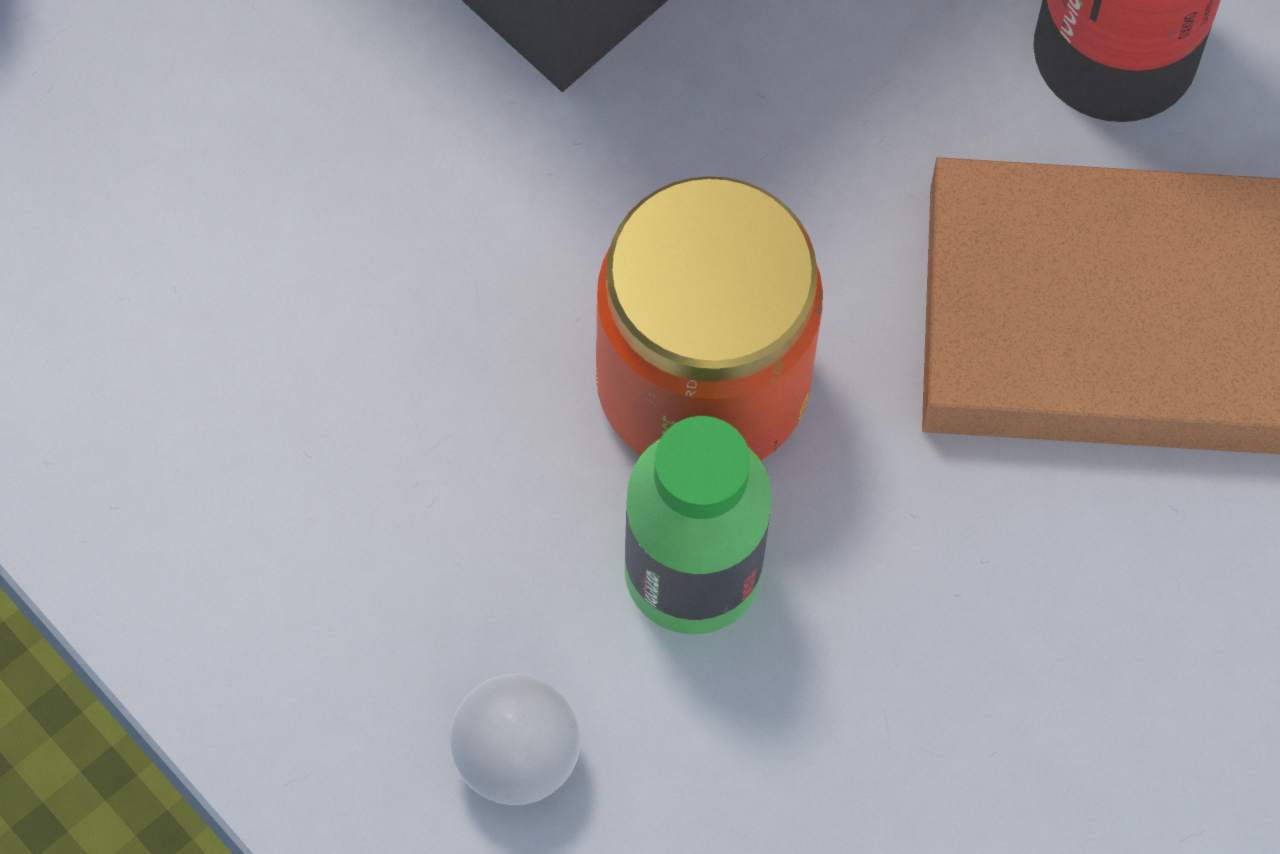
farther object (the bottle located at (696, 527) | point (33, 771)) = point (33, 771)
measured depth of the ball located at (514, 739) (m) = 1.21
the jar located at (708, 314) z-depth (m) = 1.21
